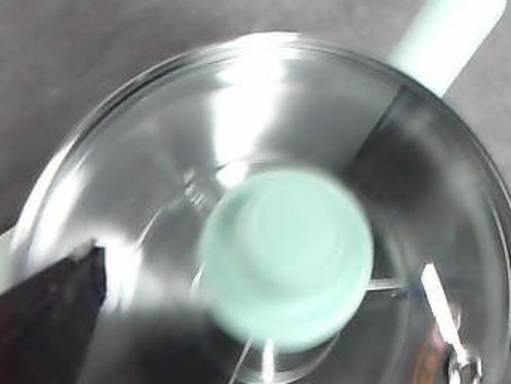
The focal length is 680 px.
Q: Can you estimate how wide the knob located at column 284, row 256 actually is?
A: 4.9 centimeters
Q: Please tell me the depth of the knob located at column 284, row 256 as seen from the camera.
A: 17.0 centimeters
